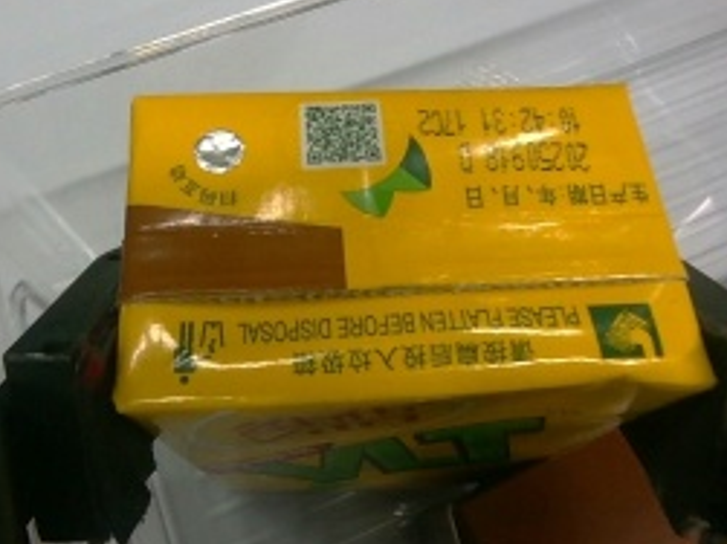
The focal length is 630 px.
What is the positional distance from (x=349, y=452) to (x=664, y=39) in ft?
0.704

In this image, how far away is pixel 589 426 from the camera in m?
0.087

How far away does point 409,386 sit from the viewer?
6.8 centimetres

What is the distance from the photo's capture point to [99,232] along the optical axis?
196 millimetres

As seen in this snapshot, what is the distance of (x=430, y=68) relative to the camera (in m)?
0.228

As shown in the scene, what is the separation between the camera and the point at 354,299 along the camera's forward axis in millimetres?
71

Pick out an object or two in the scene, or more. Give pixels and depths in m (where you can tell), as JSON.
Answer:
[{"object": "clear plastic bin", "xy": [44, 99]}, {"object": "brown-orange box", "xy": [580, 522], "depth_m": 0.112}, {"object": "yellow drink carton", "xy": [392, 247], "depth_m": 0.074}]

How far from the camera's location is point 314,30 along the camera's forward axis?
23.4 centimetres

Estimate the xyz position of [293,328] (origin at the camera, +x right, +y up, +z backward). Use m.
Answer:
(-0.008, -0.006, -0.069)

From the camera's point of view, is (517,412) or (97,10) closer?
(517,412)

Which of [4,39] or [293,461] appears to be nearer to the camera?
[293,461]

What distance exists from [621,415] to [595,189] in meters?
0.030

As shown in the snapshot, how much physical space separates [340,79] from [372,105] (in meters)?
0.154

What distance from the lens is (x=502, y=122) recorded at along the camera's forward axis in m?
0.081

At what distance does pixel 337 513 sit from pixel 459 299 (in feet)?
0.378

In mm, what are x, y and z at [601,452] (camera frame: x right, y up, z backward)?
(43, -33, -117)

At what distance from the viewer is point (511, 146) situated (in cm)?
8.0

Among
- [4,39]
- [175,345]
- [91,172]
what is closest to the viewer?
[175,345]
